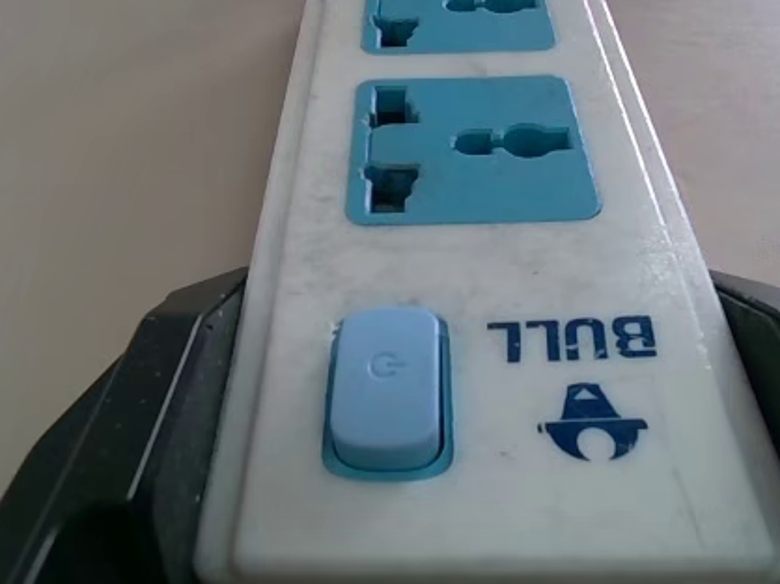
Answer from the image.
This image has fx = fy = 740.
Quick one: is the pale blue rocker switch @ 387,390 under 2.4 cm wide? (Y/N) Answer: Y
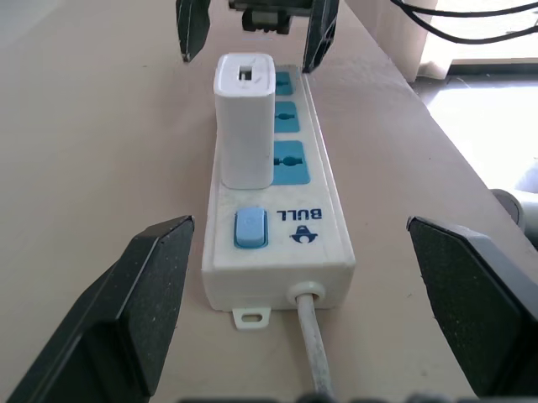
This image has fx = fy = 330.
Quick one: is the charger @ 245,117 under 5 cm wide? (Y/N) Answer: Y
